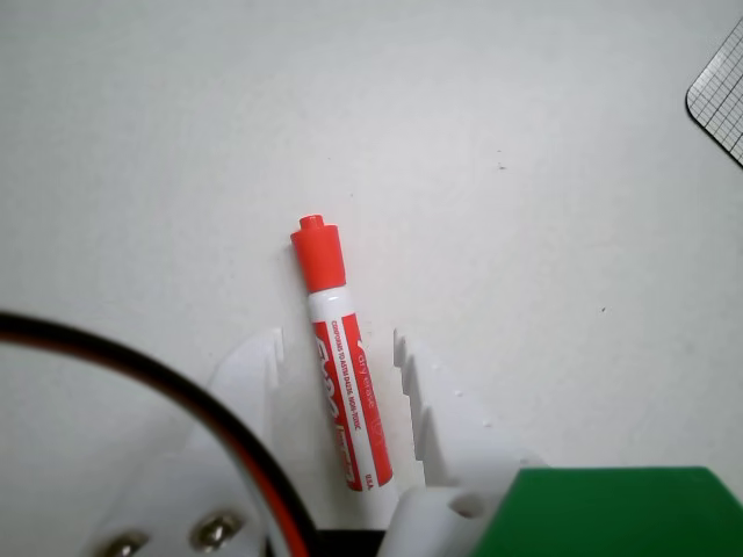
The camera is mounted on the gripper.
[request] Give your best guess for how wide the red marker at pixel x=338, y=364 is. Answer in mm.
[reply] Roughly 18 mm.
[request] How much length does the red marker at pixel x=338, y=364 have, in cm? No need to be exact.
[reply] I'd say 11 cm.
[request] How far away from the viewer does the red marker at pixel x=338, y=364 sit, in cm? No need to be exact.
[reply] Around 16 cm.
